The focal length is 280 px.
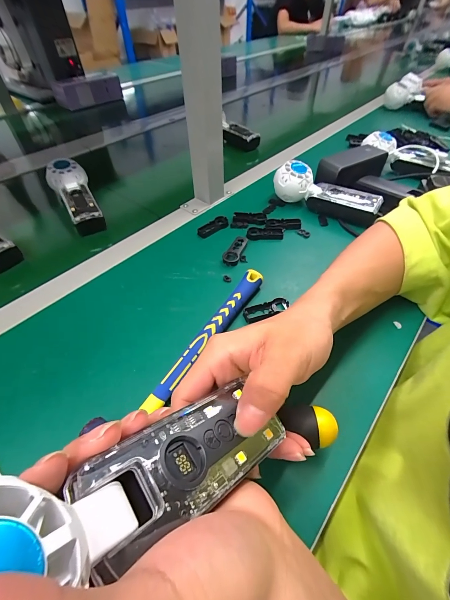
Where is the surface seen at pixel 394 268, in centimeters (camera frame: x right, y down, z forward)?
(16.5, -3.0, 27.0)

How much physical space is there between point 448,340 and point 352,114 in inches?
28.95

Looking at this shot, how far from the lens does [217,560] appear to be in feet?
0.278

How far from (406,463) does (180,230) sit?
1.309 ft

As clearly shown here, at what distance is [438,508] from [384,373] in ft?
0.371

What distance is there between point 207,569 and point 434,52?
1993 mm

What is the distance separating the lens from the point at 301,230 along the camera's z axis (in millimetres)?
424

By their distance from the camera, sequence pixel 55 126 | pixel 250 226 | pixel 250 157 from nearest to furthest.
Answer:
pixel 250 226, pixel 250 157, pixel 55 126

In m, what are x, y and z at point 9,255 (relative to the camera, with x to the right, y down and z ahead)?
(-0.288, -0.060, 0.369)

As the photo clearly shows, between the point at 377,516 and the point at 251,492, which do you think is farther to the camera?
the point at 377,516

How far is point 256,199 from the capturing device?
47.9 cm

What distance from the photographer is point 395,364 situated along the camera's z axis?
0.283 metres

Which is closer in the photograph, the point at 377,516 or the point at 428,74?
the point at 377,516

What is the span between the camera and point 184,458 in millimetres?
126

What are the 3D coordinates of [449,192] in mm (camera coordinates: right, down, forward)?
(236, -113, 290)

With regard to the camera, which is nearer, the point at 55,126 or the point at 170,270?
the point at 170,270

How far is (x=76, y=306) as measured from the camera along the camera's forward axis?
0.325 m

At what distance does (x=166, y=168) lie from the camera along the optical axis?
1.087 metres

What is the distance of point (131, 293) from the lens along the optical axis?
0.339 m

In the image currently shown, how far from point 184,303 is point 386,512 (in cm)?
29.4

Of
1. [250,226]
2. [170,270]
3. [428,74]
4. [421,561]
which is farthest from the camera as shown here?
[428,74]

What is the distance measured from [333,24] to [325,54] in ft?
2.569

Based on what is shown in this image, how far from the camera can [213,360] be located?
0.167 meters
